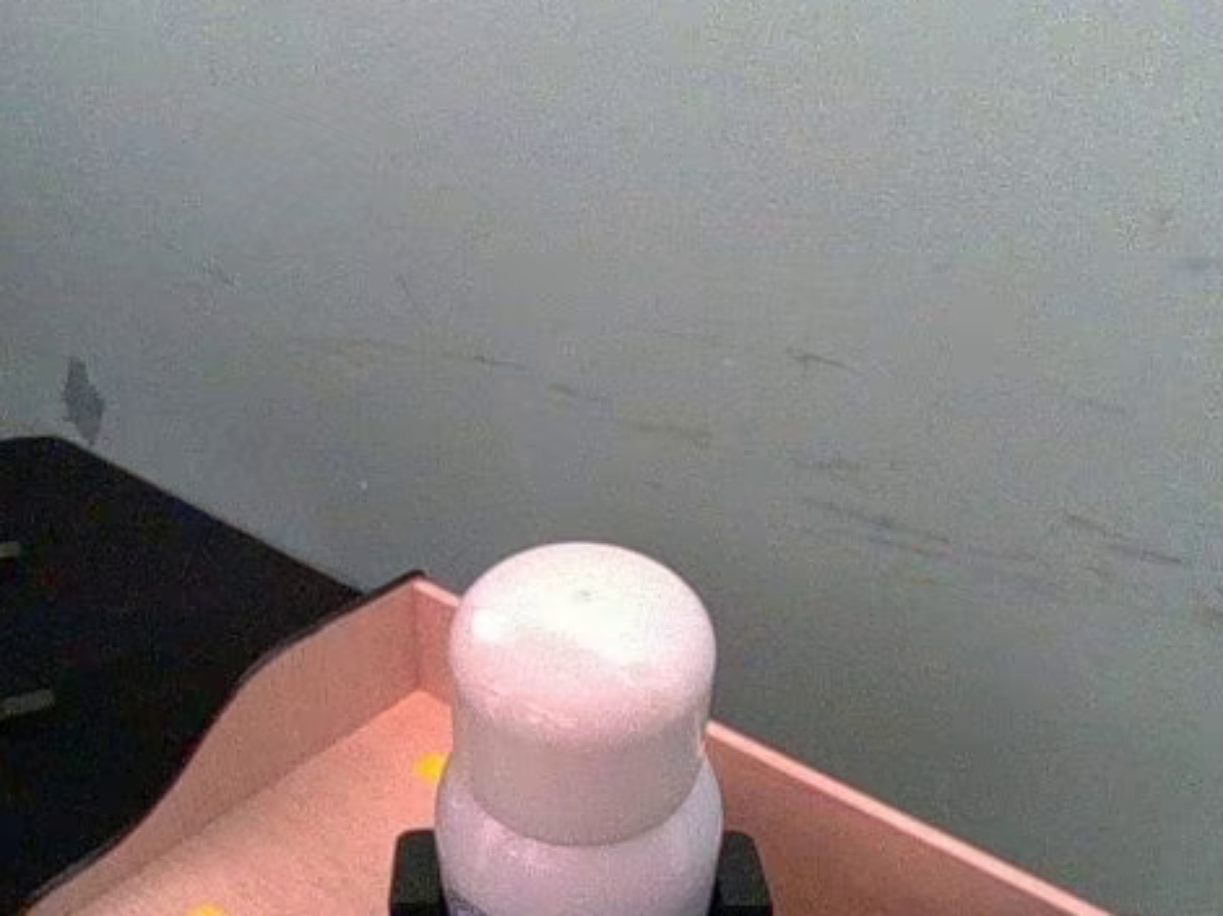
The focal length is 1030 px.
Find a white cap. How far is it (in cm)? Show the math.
Position in the image: (578, 646)
Edges: (582, 545), (582, 844)
Size in the image = 844 - 545 = 299 px
Actual size ~ 3.8 cm
Distance = focal length * actual size / size in the image = 1030 * 3.8 / 299 = 13.1 cm
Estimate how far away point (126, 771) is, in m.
0.515
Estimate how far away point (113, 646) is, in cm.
60.9
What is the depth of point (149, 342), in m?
0.718
